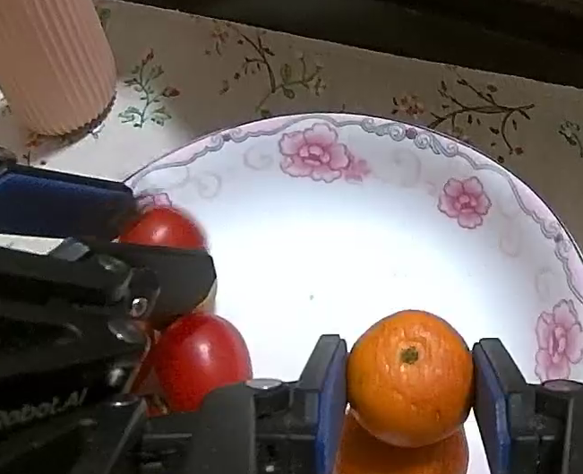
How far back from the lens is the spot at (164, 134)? approximately 0.31 m
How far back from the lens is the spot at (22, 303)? approximately 0.11 m
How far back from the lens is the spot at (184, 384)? approximately 0.19 m
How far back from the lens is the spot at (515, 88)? approximately 0.24 m
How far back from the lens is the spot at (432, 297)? approximately 0.22 m
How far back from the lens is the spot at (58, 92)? approximately 0.29 m
